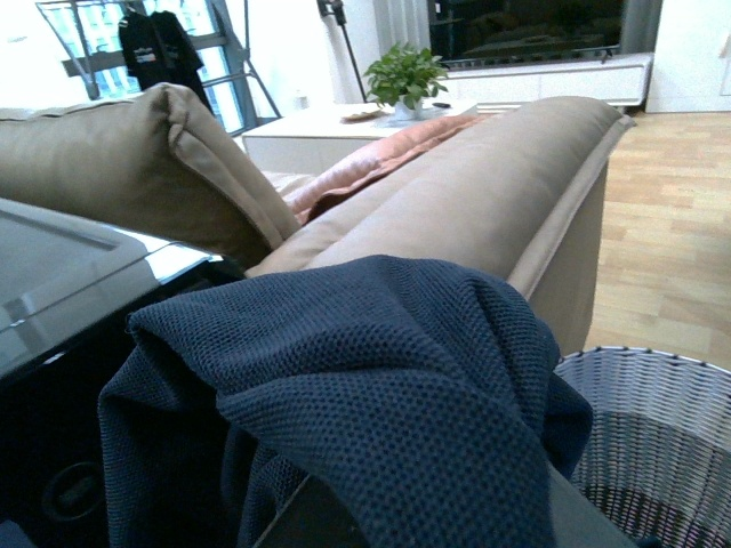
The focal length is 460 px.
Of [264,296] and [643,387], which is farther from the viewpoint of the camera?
[643,387]

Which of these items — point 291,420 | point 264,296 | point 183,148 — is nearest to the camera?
point 291,420

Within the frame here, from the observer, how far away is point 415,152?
884mm

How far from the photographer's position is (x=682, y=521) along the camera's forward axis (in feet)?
2.300

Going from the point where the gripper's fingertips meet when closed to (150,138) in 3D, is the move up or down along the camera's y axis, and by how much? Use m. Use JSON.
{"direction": "up", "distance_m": 0.178}

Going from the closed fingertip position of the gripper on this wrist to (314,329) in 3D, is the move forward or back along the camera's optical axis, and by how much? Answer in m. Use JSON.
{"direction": "back", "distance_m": 0.033}

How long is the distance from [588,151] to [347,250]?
0.562 m

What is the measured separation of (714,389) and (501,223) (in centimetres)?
39.6

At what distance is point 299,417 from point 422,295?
32 millimetres

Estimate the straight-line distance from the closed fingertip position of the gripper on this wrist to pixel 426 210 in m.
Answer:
0.441

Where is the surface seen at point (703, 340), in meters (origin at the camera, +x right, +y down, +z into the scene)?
(0.983, 0.176, 1.313)

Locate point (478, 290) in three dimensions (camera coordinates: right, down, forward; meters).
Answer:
(0.020, 0.002, 0.082)

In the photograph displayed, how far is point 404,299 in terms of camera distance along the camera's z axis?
83 mm

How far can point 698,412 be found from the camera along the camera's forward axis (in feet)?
2.116

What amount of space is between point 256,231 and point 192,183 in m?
0.110

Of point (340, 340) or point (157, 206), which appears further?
point (157, 206)

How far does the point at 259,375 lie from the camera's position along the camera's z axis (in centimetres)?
6.9

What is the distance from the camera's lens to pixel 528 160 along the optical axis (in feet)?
2.204

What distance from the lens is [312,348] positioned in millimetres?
66

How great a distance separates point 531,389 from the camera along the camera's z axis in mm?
70

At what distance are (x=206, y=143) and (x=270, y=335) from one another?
0.524m

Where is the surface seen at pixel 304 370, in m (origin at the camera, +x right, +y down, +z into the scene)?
(-0.009, 0.013, 0.066)

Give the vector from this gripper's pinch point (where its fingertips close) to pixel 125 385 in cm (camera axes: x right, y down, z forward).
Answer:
(-6.8, 0.7, 0.7)

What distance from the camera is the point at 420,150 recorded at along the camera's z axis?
0.896 meters

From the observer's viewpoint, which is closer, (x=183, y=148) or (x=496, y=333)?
(x=496, y=333)

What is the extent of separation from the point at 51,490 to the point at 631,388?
76.2cm

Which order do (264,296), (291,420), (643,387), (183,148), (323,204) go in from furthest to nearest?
(323,204) > (643,387) > (183,148) > (264,296) > (291,420)
